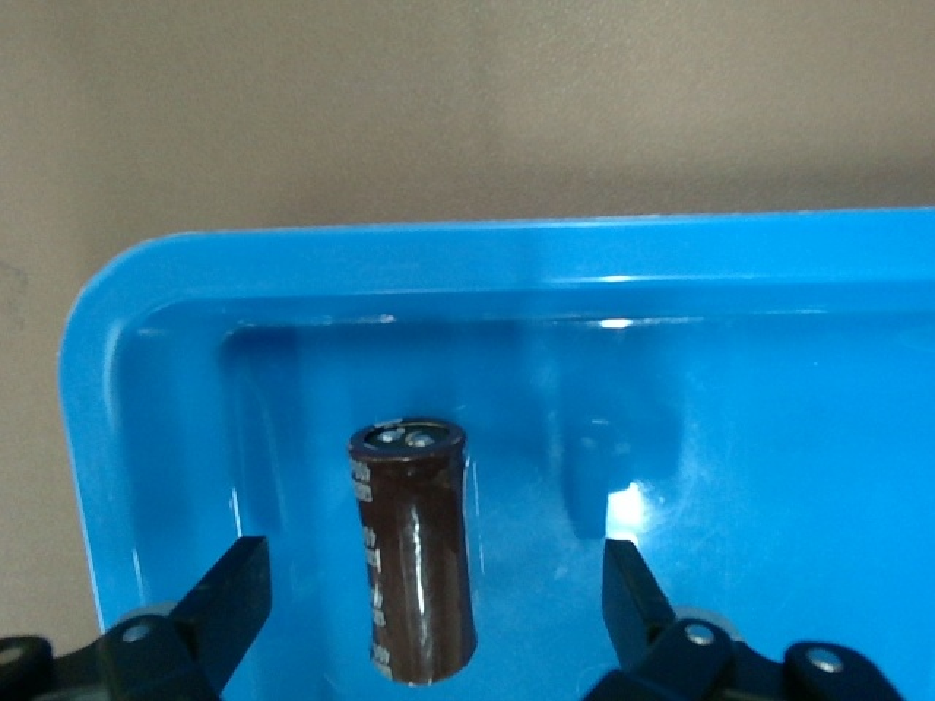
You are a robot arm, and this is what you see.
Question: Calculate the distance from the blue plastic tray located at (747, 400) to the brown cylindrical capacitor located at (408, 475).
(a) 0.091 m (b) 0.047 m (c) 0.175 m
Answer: a

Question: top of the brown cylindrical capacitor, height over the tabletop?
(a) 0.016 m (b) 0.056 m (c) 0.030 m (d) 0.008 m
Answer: c

